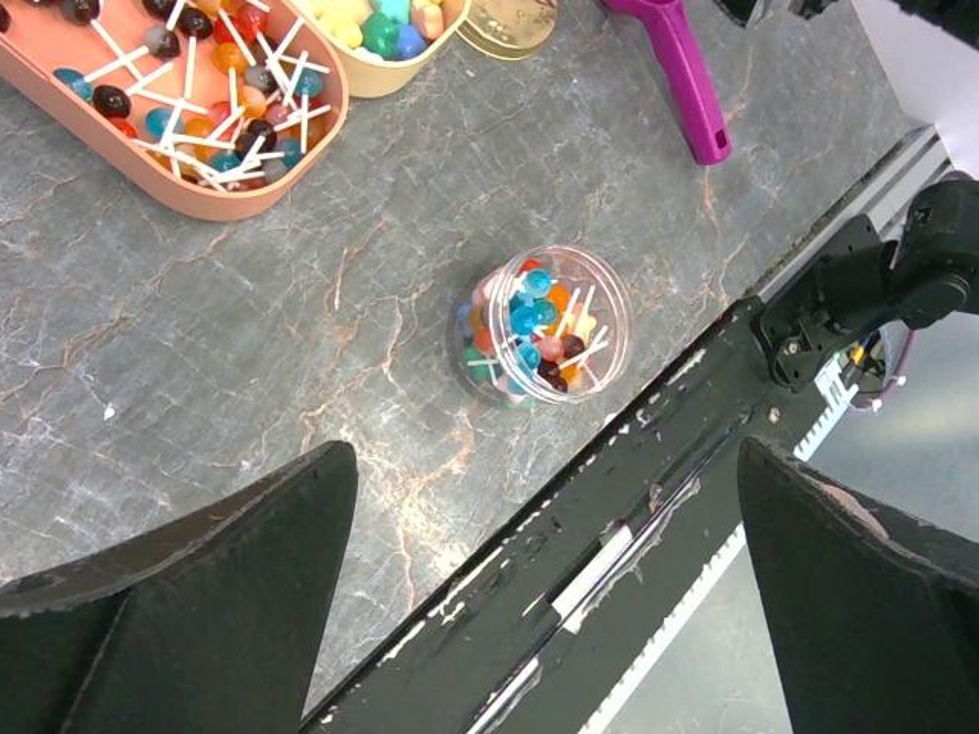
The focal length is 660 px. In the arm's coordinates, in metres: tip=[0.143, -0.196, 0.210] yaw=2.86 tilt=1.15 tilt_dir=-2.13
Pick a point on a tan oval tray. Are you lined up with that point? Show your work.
Tan oval tray: pixel (48, 45)
Where the gripper would land if it went straight down: (326, 474)
Error right in the image ≈ -0.128 m
Error up in the image ≈ 0.176 m
Image right, in the arm's axes = (cos(yaw), sin(yaw)) = (cos(2.86), sin(2.86)) = (-0.961, 0.278)
Image up, in the arm's axes = (-sin(yaw), cos(yaw)) = (-0.278, -0.961)
Move = error right · image right + error up · image up = -0.128 · (-0.961, 0.278) + 0.176 · (-0.278, -0.961) = (0.074, -0.205) m
Goal = tip + move = (0.143, -0.196) + (0.074, -0.205) = (0.217, -0.401) m
Length of the move = √(0.074² + (-0.205)²) = 0.218 m
Lined up (within 0.02 m)? 0.218 ≥ 0.02, so no
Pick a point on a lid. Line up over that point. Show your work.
Lid: pixel (507, 34)
Where the gripper would land if it went straight down: (326, 474)
Error right in the image ≈ 0.089 m
Error up in the image ≈ 0.266 m
Image right, in the arm's axes = (cos(yaw), sin(yaw)) = (cos(2.86), sin(2.86)) = (-0.961, 0.278)
Image up, in the arm's axes = (-sin(yaw), cos(yaw)) = (-0.278, -0.961)
Move = error right · image right + error up · image up = 0.089 · (-0.961, 0.278) + 0.266 · (-0.278, -0.961) = (-0.159, -0.231) m
Goal = tip + move = (0.143, -0.196) + (-0.159, -0.231) = (-0.016, -0.427) m
Length of the move = √((-0.159)² + (-0.231)²) = 0.280 m
Lined up to begin with (within 0.02 m)? 0.280 ≥ 0.02, so no
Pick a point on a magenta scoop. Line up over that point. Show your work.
Magenta scoop: pixel (687, 84)
Where the gripper would land if it went straight down: (326, 474)
Error right in the image ≈ 0.224 m
Error up in the image ≈ 0.271 m
Image right, in the arm's axes = (cos(yaw), sin(yaw)) = (cos(2.86), sin(2.86)) = (-0.961, 0.278)
Image up, in the arm's axes = (-sin(yaw), cos(yaw)) = (-0.278, -0.961)
Move = error right · image right + error up · image up = 0.224 · (-0.961, 0.278) + 0.271 · (-0.278, -0.961) = (-0.291, -0.198) m
Goal = tip + move = (0.143, -0.196) + (-0.291, -0.198) = (-0.148, -0.394) m
Length of the move = √((-0.291)² + (-0.198)²) = 0.352 m
Lined up to begin with (within 0.02 m)? 0.352 ≥ 0.02, so no
